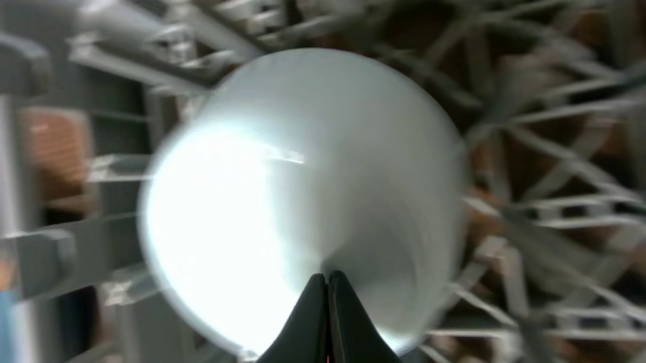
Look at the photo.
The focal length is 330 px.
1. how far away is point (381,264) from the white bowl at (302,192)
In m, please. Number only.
0.032
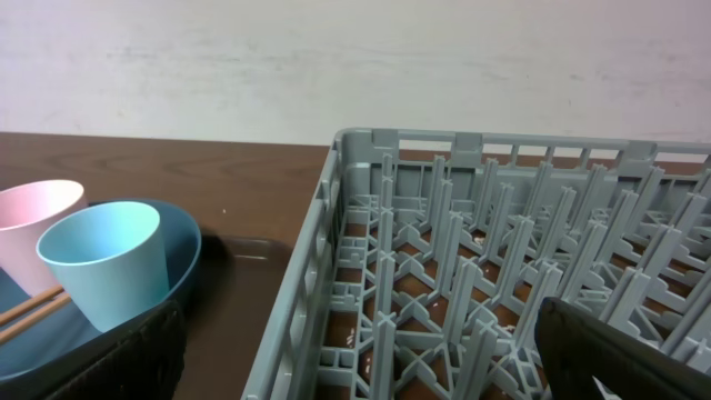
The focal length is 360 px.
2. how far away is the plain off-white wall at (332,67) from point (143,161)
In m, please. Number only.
0.327
